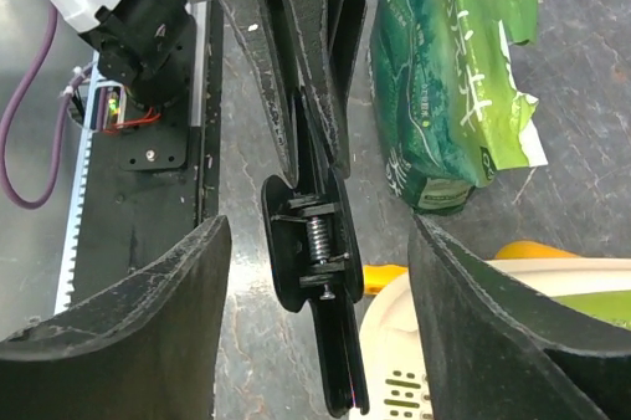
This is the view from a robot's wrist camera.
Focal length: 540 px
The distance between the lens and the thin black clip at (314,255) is 14 cm.
